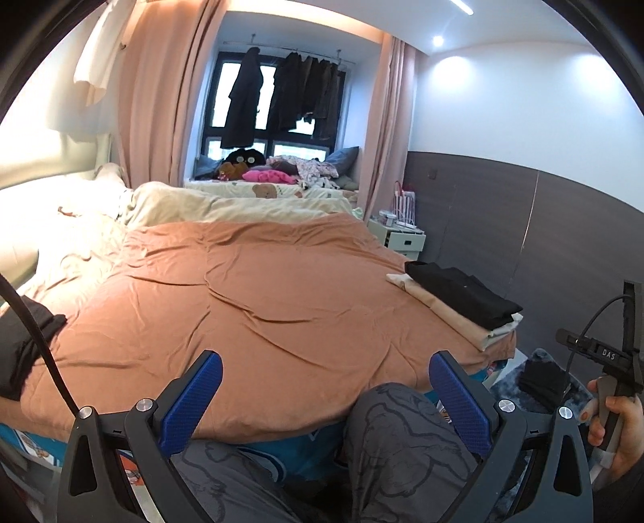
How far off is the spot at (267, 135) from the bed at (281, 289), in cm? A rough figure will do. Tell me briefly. The real-world distance between the bed at (281, 289) and the spot at (267, 135) is approximately 236 centimeters.
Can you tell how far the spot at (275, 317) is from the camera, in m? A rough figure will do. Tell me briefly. The spot at (275, 317) appears at a camera distance of 0.56 meters.
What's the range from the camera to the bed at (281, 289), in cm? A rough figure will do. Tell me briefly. In camera coordinates, the bed at (281, 289) has a depth of 69 centimeters.
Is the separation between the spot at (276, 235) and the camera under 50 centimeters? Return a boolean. false
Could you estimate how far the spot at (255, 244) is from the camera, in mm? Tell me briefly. In camera coordinates, the spot at (255, 244) has a depth of 1050 millimeters.
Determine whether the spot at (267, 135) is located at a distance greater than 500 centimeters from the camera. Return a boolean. false
